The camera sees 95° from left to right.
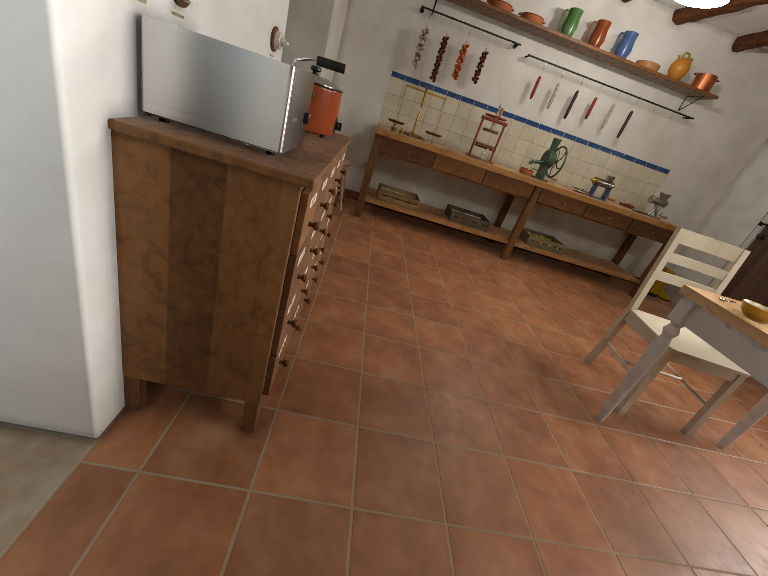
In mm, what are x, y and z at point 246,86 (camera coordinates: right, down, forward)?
(-301, -441, 772)

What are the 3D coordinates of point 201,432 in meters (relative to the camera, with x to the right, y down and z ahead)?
(-0.575, 0.456, 1.112)

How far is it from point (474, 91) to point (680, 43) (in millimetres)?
2004

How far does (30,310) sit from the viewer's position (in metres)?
0.80

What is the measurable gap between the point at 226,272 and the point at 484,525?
3.598 feet

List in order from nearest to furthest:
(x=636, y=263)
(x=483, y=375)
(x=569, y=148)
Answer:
1. (x=483, y=375)
2. (x=569, y=148)
3. (x=636, y=263)

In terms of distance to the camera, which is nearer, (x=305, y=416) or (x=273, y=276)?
(x=273, y=276)

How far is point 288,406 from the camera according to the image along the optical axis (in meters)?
1.30

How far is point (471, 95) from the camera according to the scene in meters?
3.63

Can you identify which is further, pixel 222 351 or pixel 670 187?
pixel 670 187

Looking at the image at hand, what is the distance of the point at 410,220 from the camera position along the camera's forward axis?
406.5 cm

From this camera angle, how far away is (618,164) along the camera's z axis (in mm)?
3953

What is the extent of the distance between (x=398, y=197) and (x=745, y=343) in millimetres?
2844

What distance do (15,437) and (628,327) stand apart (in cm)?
383.2

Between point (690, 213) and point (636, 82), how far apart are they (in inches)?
68.81

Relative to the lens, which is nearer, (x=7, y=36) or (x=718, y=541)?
(x=7, y=36)

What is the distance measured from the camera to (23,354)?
857mm

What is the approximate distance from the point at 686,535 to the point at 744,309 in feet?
2.86

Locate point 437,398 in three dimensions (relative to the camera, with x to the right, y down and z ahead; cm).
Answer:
(23.9, 49.4, 157.6)

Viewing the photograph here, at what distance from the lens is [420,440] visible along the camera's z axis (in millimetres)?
1343

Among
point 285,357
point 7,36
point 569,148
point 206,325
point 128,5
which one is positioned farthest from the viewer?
point 569,148

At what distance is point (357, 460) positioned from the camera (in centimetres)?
118.9

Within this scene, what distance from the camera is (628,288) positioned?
4.34m
